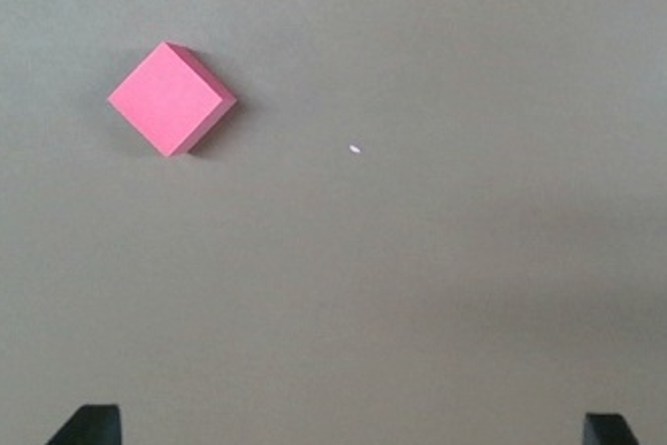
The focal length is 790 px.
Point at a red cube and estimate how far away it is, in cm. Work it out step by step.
Pixel: (170, 98)
Edges: (138, 65), (206, 132)
Size in the image = √((206 − 138)² + (132 − 65)²) = 95 px
Real size ≈ 6.7 cm
Depth = focal length × real size ÷ size in the image = 790 × 6.7 ÷ 95 = 55.7 cm
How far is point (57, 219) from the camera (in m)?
0.616
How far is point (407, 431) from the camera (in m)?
0.641
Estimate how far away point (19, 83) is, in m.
0.608
